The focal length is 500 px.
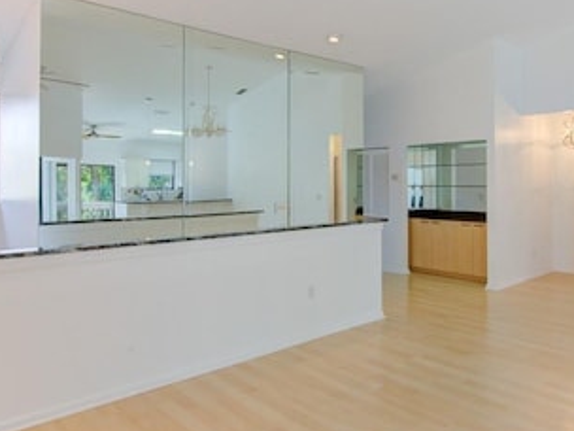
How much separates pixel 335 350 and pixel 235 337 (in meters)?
0.82

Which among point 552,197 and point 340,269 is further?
point 552,197

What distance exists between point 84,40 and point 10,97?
1499mm

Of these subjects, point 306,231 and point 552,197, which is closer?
point 306,231

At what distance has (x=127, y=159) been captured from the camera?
179 inches

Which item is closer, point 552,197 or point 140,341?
point 140,341

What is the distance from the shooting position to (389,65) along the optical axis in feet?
20.1

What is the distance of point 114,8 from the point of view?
4129 millimetres

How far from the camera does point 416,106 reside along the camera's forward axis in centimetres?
680

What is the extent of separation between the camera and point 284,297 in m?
4.53

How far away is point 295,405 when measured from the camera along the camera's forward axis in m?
3.34

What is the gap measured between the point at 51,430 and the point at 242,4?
3268 millimetres

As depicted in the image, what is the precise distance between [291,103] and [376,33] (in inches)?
47.4

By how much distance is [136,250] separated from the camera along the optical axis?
375 centimetres

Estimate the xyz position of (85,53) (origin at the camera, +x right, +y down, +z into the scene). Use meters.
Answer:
(-1.55, -1.31, 4.27)

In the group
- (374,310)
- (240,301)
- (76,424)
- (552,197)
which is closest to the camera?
(76,424)

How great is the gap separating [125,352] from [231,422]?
3.21 ft

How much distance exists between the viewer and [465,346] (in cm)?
414

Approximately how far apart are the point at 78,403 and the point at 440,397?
2275mm

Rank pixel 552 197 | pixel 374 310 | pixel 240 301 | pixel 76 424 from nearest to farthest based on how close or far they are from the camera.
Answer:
1. pixel 76 424
2. pixel 240 301
3. pixel 374 310
4. pixel 552 197

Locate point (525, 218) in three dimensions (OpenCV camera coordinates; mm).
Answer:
(3350, 47, 6528)

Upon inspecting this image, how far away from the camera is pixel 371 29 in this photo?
4949 millimetres

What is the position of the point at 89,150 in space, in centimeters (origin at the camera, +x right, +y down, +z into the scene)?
(-152, -55, 435)
